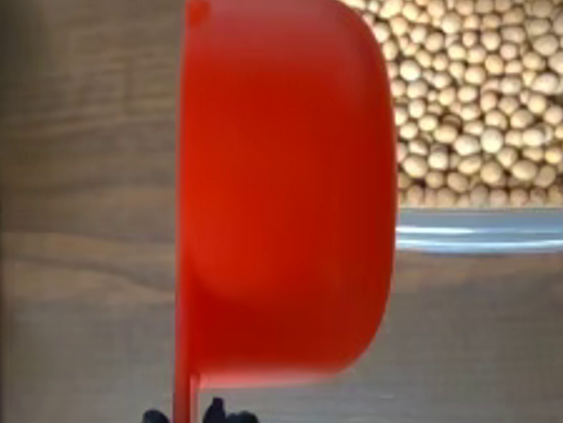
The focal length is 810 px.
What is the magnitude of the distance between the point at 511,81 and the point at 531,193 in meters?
0.04

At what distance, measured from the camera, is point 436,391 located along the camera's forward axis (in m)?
0.32

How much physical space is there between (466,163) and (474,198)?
0.01m

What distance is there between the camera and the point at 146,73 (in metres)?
0.36

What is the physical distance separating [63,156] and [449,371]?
0.622 feet

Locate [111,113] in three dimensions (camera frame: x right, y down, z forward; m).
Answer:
(-0.078, -0.044, 0.361)

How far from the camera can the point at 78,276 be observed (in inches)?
14.12

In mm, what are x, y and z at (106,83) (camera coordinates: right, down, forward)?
(-80, -58, 363)

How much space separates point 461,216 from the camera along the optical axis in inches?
9.96

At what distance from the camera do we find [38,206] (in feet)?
1.20

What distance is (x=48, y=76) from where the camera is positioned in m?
0.37

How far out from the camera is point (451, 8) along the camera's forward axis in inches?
11.13

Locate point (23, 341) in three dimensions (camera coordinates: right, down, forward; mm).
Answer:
(-119, 60, 363)

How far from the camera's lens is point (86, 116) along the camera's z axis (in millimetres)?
364

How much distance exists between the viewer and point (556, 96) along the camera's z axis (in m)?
0.27

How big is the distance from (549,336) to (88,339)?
18.7 centimetres
